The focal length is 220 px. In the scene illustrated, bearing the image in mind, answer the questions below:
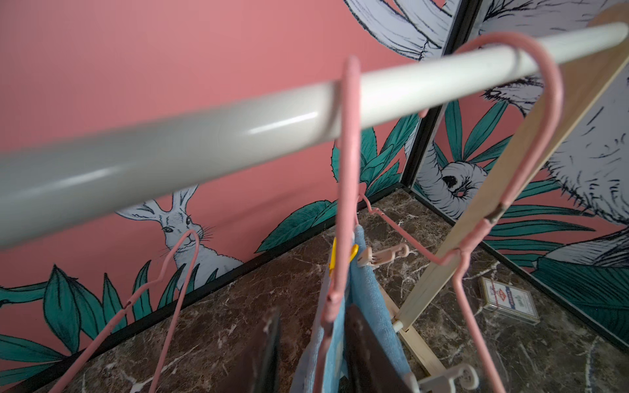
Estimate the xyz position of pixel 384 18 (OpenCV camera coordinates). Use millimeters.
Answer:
(139, -296, 404)

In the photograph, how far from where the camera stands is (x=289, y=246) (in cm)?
57.2

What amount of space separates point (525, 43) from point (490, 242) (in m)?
0.708

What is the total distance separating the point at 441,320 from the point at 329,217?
337 millimetres

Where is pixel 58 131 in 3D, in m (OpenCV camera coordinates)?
(-0.290, -0.064, 0.253)

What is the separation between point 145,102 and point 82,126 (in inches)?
2.87

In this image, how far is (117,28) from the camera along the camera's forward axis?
0.237 m

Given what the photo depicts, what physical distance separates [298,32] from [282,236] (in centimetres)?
41.9

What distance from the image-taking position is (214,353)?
394 millimetres

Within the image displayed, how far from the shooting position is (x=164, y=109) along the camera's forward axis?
29.9 centimetres

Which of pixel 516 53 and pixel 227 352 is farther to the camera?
pixel 227 352

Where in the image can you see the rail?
(204, 125)

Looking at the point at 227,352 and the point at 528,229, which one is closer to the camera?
the point at 227,352

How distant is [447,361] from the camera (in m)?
0.386

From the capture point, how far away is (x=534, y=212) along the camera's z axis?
50.7cm

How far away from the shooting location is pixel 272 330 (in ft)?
0.256

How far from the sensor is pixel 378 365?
64 millimetres

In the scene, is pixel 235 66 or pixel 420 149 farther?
pixel 420 149
